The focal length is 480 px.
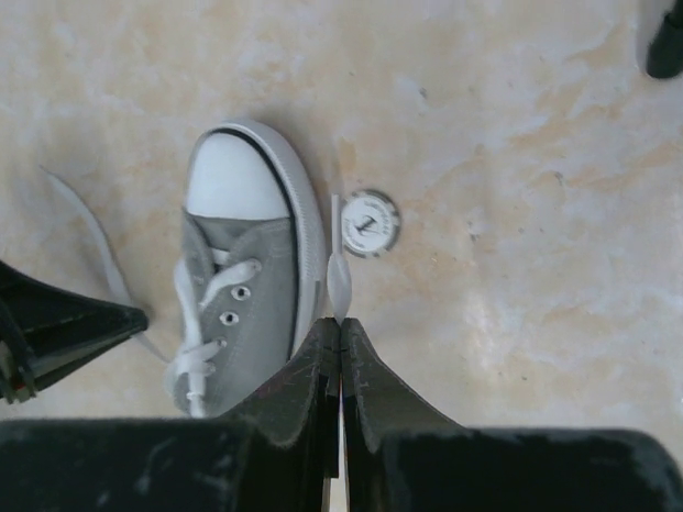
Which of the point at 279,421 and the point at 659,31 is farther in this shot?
the point at 659,31

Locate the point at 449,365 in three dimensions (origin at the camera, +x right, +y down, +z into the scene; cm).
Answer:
(6.2, 6.3, 27.2)

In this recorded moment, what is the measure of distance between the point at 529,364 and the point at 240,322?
0.533 ft

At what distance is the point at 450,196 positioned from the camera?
0.852 ft

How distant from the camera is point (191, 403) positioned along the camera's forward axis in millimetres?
270

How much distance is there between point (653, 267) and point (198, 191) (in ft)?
0.80

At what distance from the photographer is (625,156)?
222 millimetres

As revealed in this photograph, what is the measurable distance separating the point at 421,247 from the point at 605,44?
0.13 metres

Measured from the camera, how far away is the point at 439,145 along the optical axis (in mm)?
259

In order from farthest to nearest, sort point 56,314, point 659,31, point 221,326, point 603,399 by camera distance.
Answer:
point 56,314 > point 221,326 > point 603,399 > point 659,31

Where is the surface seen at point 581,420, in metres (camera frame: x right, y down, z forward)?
(0.126, 0.087, 0.245)

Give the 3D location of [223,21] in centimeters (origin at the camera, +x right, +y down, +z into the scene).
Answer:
(-7.5, -15.1, 30.7)

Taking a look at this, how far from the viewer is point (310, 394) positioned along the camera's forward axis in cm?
8.5

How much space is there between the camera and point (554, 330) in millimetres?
245

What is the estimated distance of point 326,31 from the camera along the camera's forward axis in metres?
0.28

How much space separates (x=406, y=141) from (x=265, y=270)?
10.8 cm

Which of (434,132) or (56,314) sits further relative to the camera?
(56,314)

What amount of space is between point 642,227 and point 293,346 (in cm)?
19.7

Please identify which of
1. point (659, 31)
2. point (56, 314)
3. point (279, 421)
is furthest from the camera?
point (56, 314)

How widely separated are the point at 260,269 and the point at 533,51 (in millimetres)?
182

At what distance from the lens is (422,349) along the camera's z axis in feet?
0.91

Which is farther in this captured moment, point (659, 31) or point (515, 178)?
point (515, 178)

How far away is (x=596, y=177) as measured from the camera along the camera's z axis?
9.01 inches
